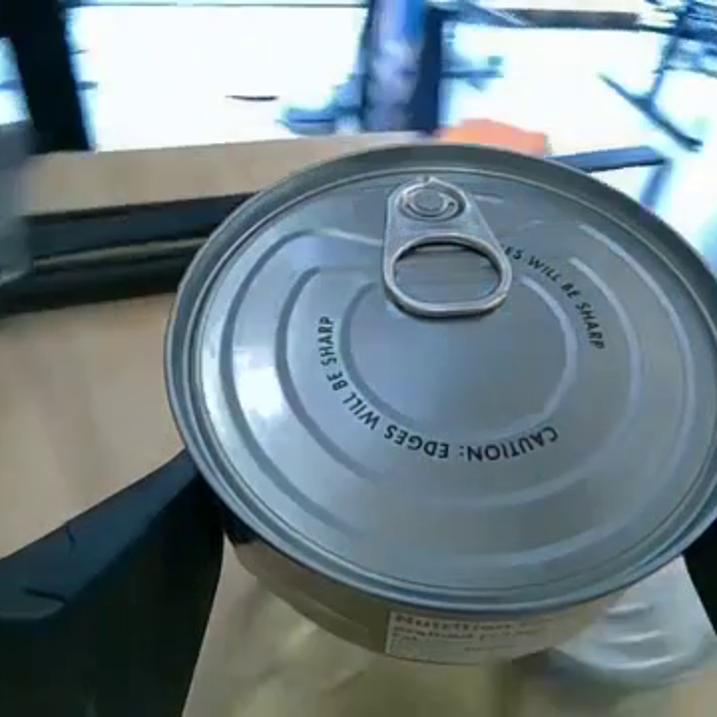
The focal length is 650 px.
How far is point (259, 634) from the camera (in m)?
0.275
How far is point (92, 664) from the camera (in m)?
0.065
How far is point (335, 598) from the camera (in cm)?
7.9
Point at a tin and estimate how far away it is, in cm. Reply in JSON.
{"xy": [461, 399], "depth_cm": 8.7}
